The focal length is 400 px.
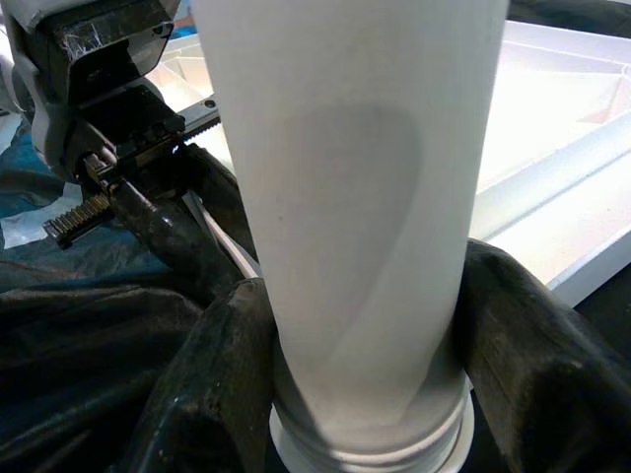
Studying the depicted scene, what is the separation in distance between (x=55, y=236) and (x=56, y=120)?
0.135 ft

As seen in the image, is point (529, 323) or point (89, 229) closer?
point (529, 323)

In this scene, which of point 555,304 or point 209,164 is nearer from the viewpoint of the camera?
point 555,304

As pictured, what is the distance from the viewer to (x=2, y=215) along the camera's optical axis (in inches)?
9.00

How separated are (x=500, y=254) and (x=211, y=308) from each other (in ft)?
0.180

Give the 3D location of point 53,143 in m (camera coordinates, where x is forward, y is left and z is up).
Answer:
(0.146, 0.096, 0.033)

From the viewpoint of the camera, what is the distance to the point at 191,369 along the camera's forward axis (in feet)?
0.201

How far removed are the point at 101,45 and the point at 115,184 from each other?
4.8 centimetres

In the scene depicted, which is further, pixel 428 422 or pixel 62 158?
pixel 62 158

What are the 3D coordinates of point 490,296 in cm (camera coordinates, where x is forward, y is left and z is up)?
(6.8, -3.0, -1.1)

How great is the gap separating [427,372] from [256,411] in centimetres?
3.1

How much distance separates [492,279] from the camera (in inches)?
2.73

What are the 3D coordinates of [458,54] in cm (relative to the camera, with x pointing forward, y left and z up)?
(5.1, -1.9, 2.3)

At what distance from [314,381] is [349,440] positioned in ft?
0.047

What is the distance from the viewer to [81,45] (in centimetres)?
10.9

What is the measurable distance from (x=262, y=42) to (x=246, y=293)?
45 millimetres

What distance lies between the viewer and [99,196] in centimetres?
15.2

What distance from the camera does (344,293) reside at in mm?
60

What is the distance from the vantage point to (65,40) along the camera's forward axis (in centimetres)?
11.0

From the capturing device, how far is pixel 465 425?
0.291 ft

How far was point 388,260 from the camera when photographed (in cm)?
5.8
